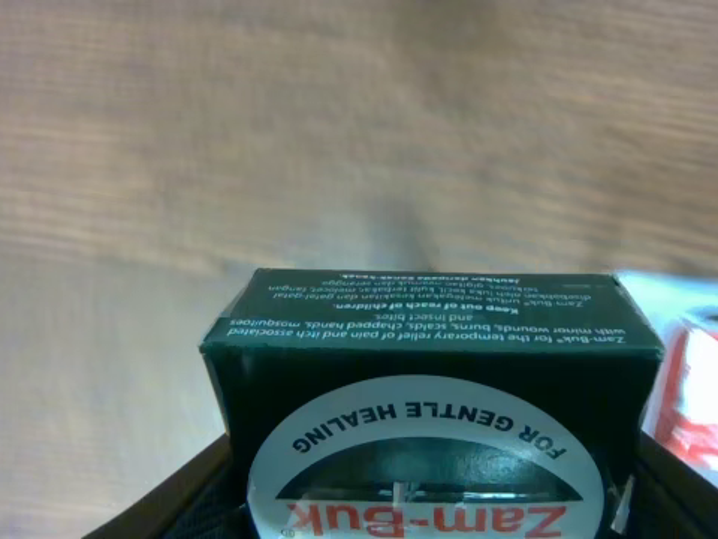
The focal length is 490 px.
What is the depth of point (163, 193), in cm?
29.5
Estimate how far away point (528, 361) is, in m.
0.062
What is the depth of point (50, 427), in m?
0.323
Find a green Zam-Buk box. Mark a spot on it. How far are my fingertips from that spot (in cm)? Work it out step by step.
Where the fingertips would meet: pixel (415, 442), depth ≈ 9.5 cm
Green Zam-Buk box: pixel (431, 394), depth ≈ 6.4 cm
Ahead = object depth - fingertip depth = 6.4 - 9.5 = -3.1 cm
Right of the fingertips ≈ 0.2 cm
Down from the fingertips ≈ -1.7 cm
Distance = √(ahead² + right² + down²) = √((-3.1)² + 0.2² + (-1.7)²) = 3.5 cm
